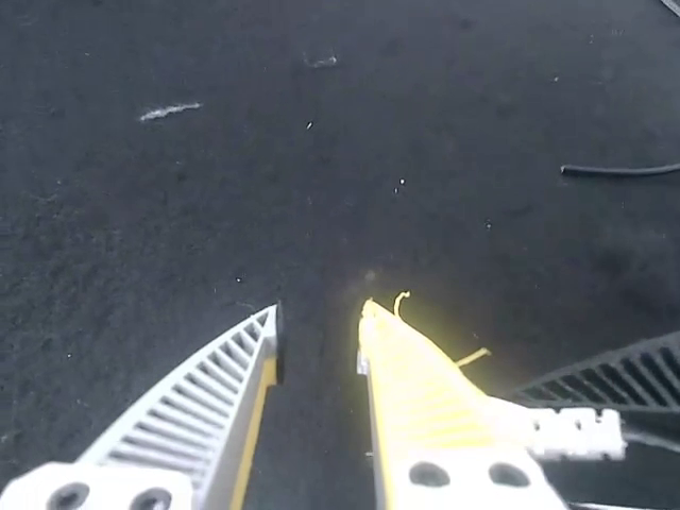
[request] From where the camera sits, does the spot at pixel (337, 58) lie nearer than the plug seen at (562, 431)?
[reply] No
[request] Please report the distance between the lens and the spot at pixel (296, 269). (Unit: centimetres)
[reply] Around 20.9cm
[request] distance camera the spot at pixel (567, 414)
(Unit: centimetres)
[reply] Around 10.5cm
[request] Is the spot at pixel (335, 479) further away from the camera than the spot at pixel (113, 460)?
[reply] Yes
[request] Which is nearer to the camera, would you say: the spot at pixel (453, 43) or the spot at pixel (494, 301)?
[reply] The spot at pixel (494, 301)
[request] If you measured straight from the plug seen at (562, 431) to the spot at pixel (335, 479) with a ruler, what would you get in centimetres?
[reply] Around 8.6cm
